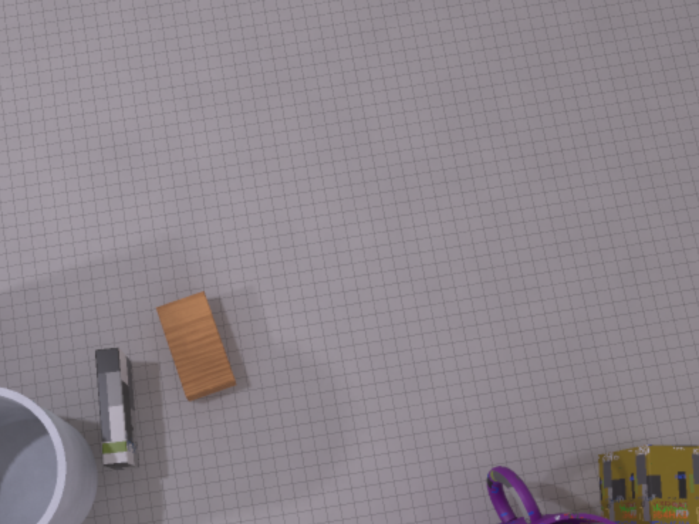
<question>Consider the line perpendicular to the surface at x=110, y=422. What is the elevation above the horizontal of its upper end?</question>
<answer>About 90 degrees</answer>
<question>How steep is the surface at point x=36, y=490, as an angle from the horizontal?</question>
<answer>About 0 degrees</answer>
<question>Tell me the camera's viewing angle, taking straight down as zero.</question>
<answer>About 17 degrees</answer>
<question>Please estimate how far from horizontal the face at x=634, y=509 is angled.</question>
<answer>About 90 degrees</answer>
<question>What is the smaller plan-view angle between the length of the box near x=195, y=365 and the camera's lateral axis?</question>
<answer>About 69 degrees</answer>
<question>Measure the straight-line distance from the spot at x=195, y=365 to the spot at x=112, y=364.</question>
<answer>About 6 centimeters</answer>
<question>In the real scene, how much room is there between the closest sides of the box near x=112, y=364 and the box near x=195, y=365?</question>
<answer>About 3 centimeters</answer>
